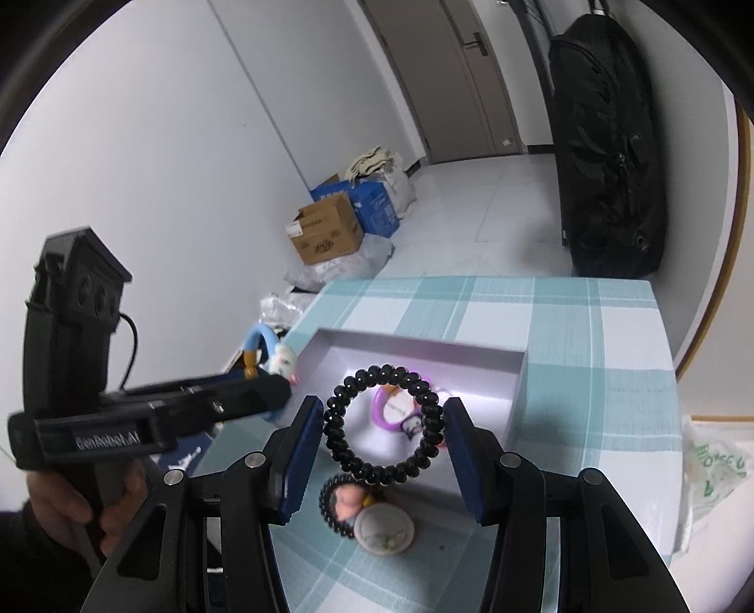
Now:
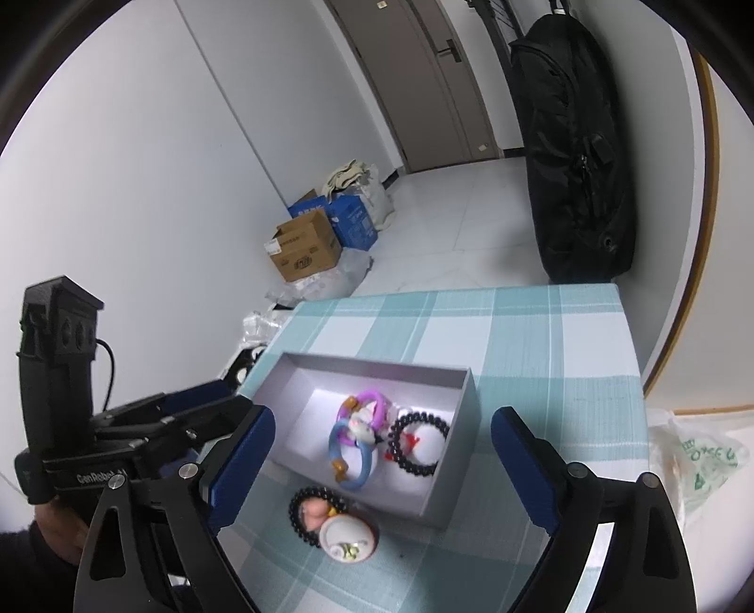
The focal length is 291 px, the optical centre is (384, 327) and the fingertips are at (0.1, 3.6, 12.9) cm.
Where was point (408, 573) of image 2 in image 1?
[448, 566]
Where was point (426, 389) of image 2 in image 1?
[474, 372]
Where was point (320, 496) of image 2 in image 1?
[356, 483]
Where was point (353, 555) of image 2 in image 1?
[390, 546]
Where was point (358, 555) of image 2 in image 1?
[395, 547]
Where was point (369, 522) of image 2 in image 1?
[409, 511]
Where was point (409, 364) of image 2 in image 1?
[462, 344]
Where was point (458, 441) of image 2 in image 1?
[513, 426]
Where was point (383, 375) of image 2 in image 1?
[430, 355]
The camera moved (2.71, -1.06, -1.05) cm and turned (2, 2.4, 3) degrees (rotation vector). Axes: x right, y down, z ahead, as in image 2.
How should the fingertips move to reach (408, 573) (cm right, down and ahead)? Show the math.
Same point in image 1: (448, 566)
Lens distortion: too large to triangulate
Depth ≈ 14.1 cm
Right of the camera ≈ 1.6 cm
Down from the camera ≈ 16.3 cm
Offset = (right, down, depth) - fingertips = (1.6, 16.3, 14.1) - (0.1, 3.6, 12.9) = (1.5, 12.7, 1.2) cm
Between the fingers? no
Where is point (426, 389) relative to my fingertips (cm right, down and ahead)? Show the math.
Same point in image 1: (474, 372)
Lens distortion: too large to triangulate
Depth ≈ 21.3 cm
Right of the camera ≈ 3.1 cm
Down from the camera ≈ 4.7 cm
Offset = (right, down, depth) - fingertips = (3.1, 4.7, 21.3) - (0.1, 3.6, 12.9) = (3.0, 1.1, 8.4) cm
Between the fingers? no
